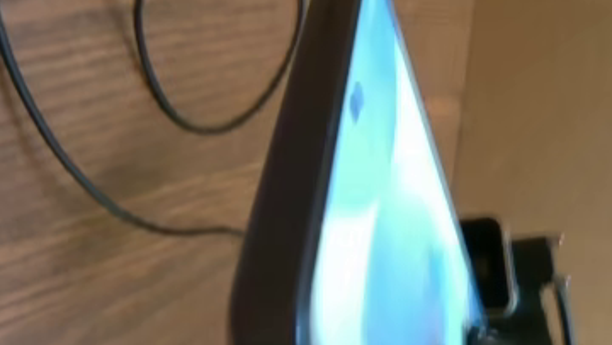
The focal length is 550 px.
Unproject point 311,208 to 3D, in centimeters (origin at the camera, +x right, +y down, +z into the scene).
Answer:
(0.1, 0.4, 6.1)

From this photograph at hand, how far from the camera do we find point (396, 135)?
0.09 meters

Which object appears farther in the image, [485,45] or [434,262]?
[485,45]

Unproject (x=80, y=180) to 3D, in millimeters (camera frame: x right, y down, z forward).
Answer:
(-122, 5, 329)

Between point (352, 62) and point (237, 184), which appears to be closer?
point (352, 62)

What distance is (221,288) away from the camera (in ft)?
1.50

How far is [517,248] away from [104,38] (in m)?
0.25

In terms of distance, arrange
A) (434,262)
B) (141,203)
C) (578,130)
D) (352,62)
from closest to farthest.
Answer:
(352,62) < (434,262) < (141,203) < (578,130)

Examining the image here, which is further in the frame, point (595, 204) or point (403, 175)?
point (595, 204)

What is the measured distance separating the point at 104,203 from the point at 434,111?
1.769ft

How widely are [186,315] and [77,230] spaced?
0.12 metres

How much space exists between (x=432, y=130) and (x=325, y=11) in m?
0.73

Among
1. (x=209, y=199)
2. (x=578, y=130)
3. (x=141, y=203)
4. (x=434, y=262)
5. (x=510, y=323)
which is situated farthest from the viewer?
(x=578, y=130)

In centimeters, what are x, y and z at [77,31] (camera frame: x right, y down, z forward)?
(-11.7, -7.3, 31.3)

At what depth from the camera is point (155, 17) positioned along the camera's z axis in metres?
0.35

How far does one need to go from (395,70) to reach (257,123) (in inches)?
14.29

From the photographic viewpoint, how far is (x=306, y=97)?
7.2 centimetres

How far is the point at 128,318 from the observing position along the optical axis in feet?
1.25

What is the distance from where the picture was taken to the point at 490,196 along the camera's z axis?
890 millimetres

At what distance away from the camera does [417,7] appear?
2.163ft

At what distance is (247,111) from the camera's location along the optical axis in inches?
17.27

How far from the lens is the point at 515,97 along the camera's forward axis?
32.57 inches
